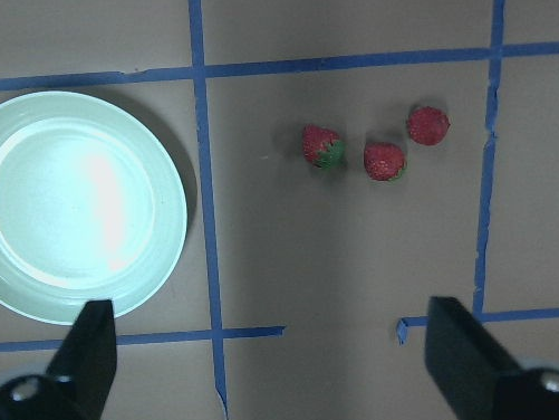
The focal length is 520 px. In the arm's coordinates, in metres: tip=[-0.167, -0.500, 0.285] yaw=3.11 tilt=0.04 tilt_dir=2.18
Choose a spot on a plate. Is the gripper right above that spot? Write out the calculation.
Plate: pixel (65, 202)
Spot straight below the gripper: (244, 149)
Error right in the picture: about -0.153 m
Error up in the picture: about -0.043 m
Picture right, in the arm's axes = (cos(yaw), sin(yaw)) = (cos(3.11), sin(3.11)) = (-1.000, 0.032)
Picture up, in the arm's axes = (-sin(yaw), cos(yaw)) = (-0.032, -1.000)
Move = error right * picture right + error up * picture up = -0.153 * (-1.000, 0.032) + (-0.043) * (-0.032, -1.000) = (0.154, 0.038) m
New position = tip + move = (-0.167, -0.500) + (0.154, 0.038) = (-0.013, -0.462) m
Length of the move = sqrt(0.154^2 + 0.038^2) = 0.159 m
Lined up (within 0.02 m)? 0.159 >= 0.02, so no
